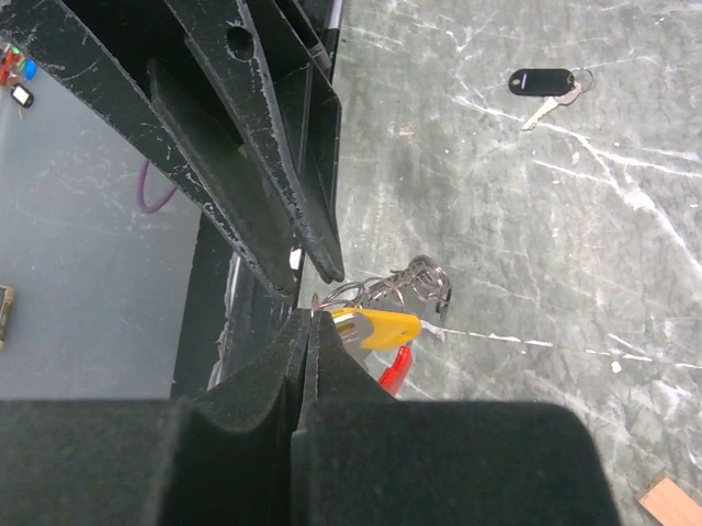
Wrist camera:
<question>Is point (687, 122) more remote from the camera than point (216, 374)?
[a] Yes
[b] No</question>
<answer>[b]</answer>
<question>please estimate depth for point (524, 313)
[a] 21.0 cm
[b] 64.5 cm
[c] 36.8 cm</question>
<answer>[c]</answer>
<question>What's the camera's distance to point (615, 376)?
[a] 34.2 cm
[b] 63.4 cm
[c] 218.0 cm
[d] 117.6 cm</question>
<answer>[a]</answer>
